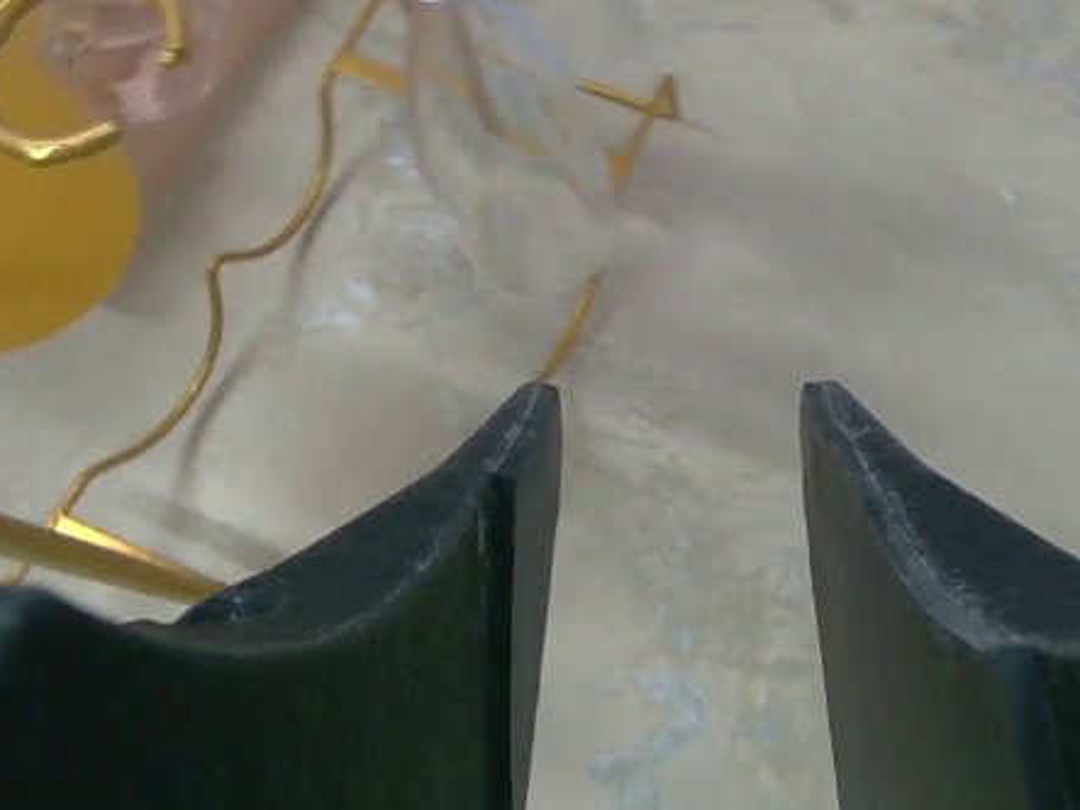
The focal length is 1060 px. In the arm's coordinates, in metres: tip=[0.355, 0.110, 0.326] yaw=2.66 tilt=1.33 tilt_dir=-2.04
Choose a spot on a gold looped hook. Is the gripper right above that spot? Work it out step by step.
Gold looped hook: pixel (45, 152)
Where the gripper would land: (710, 646)
Error right in the picture ≈ -0.090 m
Error up in the picture ≈ 0.031 m
Picture right, in the arm's axes = (cos(yaw), sin(yaw)) = (cos(2.66), sin(2.66)) = (-0.886, 0.463)
Picture up, in the arm's axes = (-sin(yaw), cos(yaw)) = (-0.463, -0.886)
Move = error right × picture right + error up × picture up = -0.090 × (-0.886, 0.463) + 0.031 × (-0.463, -0.886) = (0.065, -0.069) m
New position = tip + move = (0.355, 0.110) + (0.065, -0.069) = (0.420, 0.041) m
Distance to move = √(0.065² + (-0.069)²) = 0.095 m
Lined up (within 0.02 m)? 0.095 ≥ 0.02, so no
